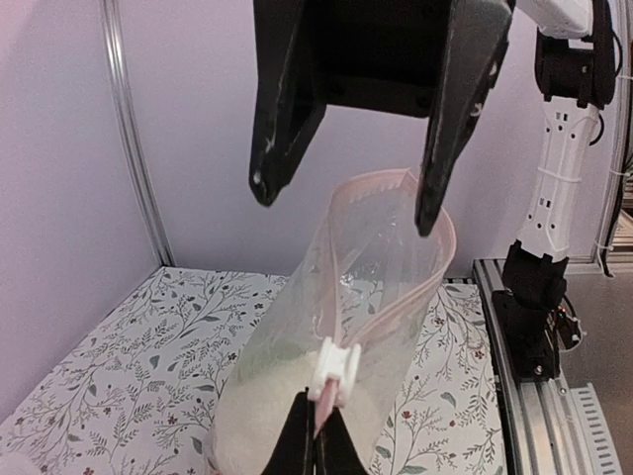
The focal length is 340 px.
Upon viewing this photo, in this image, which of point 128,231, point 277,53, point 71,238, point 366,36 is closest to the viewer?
point 277,53

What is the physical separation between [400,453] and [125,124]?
2.619 ft

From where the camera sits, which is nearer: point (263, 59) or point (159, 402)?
point (263, 59)

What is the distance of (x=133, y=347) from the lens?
1.666 ft

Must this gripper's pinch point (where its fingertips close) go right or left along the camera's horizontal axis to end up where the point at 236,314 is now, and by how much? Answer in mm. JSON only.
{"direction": "left", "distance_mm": 136}

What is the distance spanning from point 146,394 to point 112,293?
316mm

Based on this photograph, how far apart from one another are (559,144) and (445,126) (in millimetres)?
337

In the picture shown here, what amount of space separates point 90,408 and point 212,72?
62.9cm

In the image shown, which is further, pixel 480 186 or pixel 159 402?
pixel 480 186

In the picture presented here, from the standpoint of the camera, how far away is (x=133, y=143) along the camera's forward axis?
0.68 m

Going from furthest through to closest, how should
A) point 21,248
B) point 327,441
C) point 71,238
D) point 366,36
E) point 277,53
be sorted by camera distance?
point 71,238 > point 21,248 > point 366,36 > point 277,53 > point 327,441

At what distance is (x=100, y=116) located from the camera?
595 mm

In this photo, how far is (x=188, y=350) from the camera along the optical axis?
0.50m

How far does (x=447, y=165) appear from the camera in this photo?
83 mm

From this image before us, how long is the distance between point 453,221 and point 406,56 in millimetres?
542

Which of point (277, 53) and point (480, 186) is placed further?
point (480, 186)

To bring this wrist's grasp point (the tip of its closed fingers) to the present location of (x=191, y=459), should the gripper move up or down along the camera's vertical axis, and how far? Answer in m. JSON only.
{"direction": "down", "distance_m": 0.216}

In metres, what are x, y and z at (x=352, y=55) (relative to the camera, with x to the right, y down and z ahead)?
(0.018, -0.079, 0.136)

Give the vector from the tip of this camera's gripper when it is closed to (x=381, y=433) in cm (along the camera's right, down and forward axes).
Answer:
(7.8, 17.8, 24.1)

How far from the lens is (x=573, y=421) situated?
0.28 metres

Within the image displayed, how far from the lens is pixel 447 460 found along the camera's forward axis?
28.8 centimetres

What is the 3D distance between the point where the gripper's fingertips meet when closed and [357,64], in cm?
13.7

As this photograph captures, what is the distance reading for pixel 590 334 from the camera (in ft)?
1.27

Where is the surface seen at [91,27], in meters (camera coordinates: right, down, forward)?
(-0.478, -0.444, 0.524)

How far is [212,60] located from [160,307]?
0.50m

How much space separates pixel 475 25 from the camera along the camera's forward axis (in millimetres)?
82

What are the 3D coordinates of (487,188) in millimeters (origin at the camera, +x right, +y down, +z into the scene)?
(325, -84, 570)
